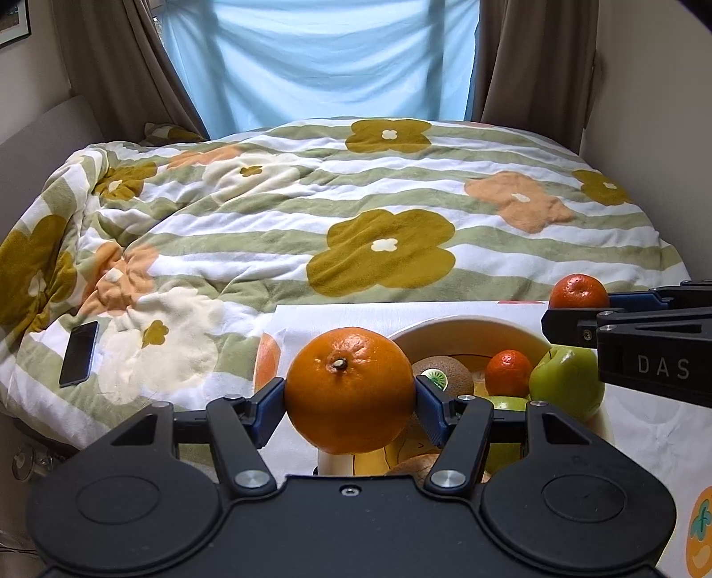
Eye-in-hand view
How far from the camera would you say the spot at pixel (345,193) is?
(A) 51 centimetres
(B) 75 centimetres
B
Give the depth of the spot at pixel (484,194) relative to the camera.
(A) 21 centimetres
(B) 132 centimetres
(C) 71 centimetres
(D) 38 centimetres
C
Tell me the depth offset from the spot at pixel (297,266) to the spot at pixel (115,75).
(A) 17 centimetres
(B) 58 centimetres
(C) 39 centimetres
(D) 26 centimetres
D
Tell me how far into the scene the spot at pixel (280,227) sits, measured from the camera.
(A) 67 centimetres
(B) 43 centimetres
A
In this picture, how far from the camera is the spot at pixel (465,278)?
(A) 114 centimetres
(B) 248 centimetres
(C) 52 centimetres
C
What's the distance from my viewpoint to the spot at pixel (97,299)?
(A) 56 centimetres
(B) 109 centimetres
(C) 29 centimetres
A
